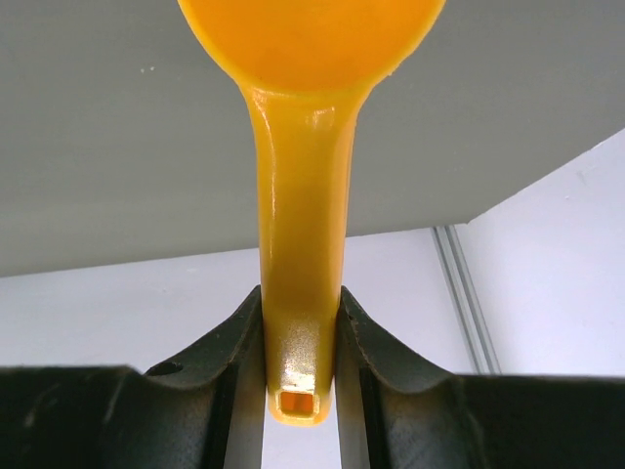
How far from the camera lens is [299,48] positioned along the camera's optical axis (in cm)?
7.8

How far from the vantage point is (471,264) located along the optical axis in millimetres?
654

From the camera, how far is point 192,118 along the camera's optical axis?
0.25 metres

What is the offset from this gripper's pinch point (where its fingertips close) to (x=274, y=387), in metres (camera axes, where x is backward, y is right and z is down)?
(0.028, -0.008, 0.027)

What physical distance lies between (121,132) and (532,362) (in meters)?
0.59

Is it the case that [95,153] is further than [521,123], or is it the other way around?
[521,123]

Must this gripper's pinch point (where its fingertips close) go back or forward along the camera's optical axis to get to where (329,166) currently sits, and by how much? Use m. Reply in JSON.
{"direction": "back", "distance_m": 0.057}

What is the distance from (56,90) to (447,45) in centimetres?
22.3

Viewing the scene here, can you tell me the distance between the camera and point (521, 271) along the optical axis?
553 millimetres

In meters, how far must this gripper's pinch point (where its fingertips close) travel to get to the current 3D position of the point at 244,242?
0.37

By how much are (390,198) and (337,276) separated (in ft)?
1.20

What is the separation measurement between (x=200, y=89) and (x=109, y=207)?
175 mm

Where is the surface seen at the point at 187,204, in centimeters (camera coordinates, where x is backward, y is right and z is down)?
(-36.4, -12.0, -3.2)

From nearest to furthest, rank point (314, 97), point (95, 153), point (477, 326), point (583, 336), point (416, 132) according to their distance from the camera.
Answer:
1. point (314, 97)
2. point (95, 153)
3. point (416, 132)
4. point (583, 336)
5. point (477, 326)

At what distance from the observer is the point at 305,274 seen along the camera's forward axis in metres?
0.10

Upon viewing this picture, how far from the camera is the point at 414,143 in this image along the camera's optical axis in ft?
1.11

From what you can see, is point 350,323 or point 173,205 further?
point 173,205

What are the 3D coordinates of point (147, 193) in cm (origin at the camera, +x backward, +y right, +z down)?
(-32.8, -14.2, -3.8)

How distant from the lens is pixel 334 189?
95 millimetres

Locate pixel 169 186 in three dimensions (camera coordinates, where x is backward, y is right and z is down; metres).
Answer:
(-0.325, -0.122, -0.044)

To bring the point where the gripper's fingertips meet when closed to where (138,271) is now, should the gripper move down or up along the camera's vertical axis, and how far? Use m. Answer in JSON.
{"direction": "down", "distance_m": 0.026}

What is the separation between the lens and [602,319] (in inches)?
17.74

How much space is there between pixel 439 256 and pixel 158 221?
0.48 m

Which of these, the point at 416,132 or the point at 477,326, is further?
the point at 477,326

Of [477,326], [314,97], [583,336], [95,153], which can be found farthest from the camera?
[477,326]

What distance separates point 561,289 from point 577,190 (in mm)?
132

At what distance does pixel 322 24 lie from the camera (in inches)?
3.01
